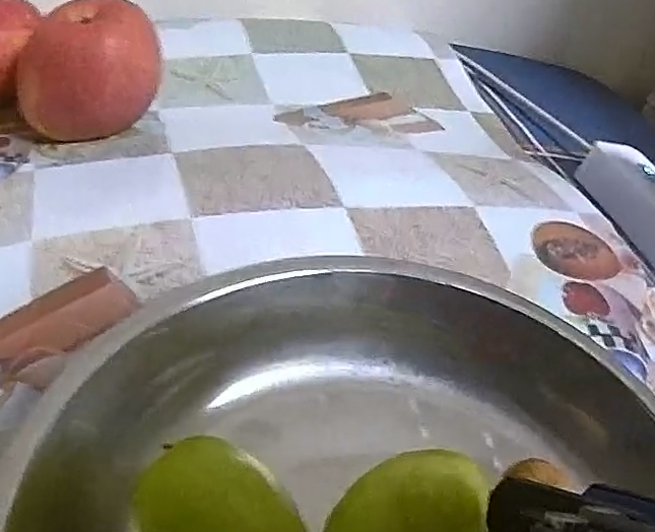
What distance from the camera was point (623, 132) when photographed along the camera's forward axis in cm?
48.0

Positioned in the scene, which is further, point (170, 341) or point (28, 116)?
point (28, 116)

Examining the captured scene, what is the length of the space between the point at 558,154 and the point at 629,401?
0.791ft

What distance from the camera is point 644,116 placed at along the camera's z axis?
545 millimetres

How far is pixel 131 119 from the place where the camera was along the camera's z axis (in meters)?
0.309

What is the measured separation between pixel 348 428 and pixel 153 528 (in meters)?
0.082

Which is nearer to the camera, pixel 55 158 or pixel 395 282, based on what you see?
pixel 395 282

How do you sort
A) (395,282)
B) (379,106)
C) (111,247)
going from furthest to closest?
(379,106) → (111,247) → (395,282)

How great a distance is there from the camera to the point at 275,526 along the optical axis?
0.465 ft

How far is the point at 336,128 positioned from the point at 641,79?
0.420 meters

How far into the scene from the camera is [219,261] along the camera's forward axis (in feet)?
0.797

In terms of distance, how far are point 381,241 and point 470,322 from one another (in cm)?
6.4

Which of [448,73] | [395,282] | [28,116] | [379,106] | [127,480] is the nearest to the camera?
[127,480]

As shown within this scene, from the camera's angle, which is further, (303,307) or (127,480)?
(303,307)

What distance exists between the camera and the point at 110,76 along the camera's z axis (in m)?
0.282

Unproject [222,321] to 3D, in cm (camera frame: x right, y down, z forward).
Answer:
(-3.3, 1.7, 19.8)

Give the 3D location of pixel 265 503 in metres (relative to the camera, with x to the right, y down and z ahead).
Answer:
(-0.015, 0.058, 0.144)

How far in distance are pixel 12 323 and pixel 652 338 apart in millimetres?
278

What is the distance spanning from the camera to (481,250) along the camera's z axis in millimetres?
282

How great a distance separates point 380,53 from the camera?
0.434 metres

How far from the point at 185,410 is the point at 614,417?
0.151m

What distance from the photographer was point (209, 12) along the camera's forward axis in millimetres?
443

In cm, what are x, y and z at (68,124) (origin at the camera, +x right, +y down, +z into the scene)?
(-12.4, -7.8, 28.9)
